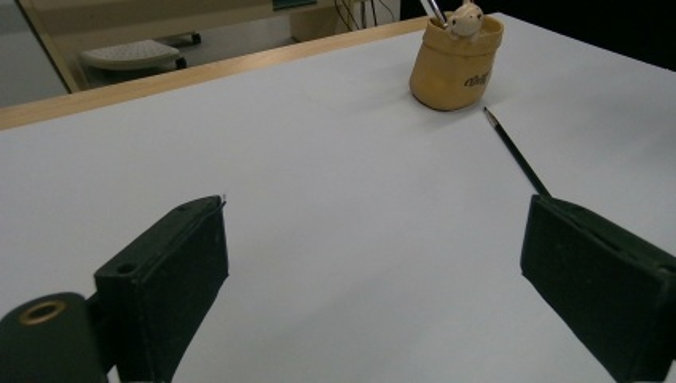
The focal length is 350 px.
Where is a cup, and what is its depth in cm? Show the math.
Pixel: (456, 64)
Endpoints: (419, 50), (491, 71)
Apparent size = √((491 − 419)² + (71 − 50)²) = 75 px
True size ≈ 7.7 cm
Depth = focal length × true size / apparent size = 350 × 7.7 / 75 = 35.9 cm
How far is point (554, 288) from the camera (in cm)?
8.0
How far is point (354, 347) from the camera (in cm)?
18.7
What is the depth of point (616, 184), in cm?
28.9
